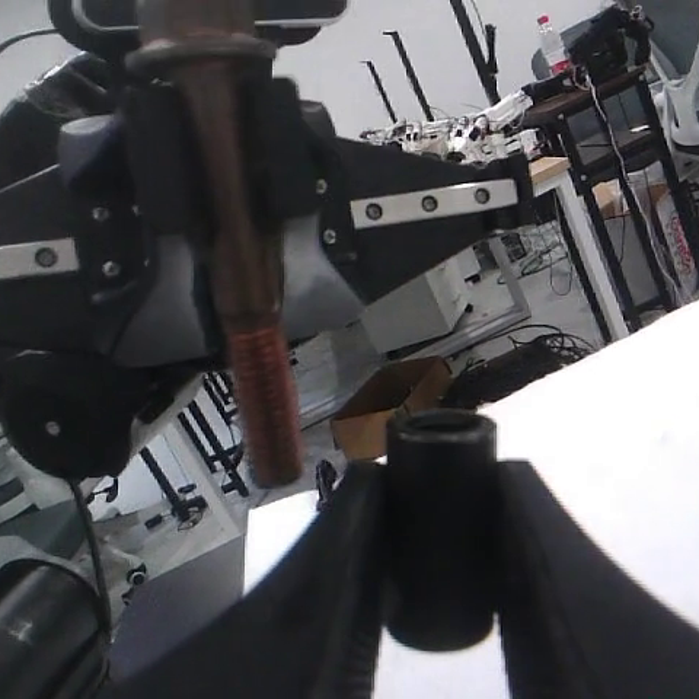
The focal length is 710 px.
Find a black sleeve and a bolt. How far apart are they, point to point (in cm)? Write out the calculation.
Black sleeve: pixel (440, 539), depth ≈ 10.4 cm
Bolt: pixel (241, 290), depth ≈ 10.4 cm
Difference in the image plane ≈ 4.7 cm
Depth difference = 10.4 - 10.4 = 0.0 cm
Total distance = √(difference in the image plane² + depth difference²) = √(4.7² + 0.0²) = 4.7 cm
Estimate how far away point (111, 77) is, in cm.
20.9
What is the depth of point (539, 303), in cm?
293.3
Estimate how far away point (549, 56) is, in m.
2.10
